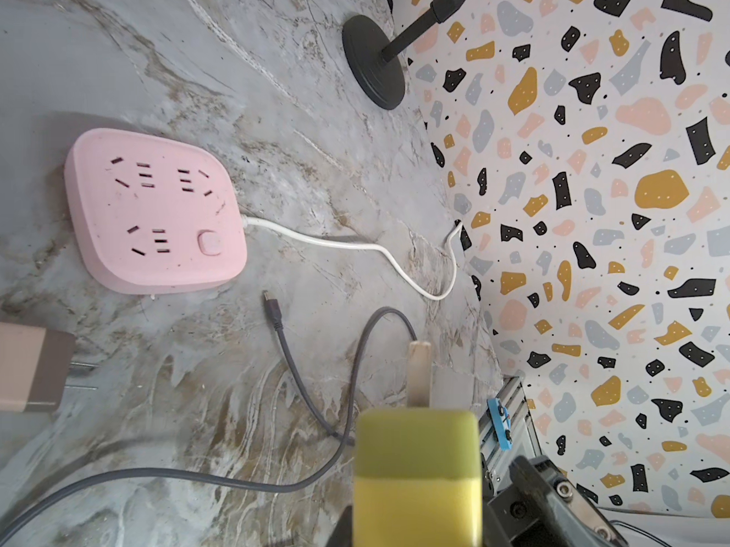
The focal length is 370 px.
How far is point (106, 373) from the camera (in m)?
0.233
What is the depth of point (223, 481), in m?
0.274
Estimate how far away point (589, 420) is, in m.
0.681
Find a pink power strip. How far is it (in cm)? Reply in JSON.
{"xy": [156, 217], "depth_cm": 24.4}
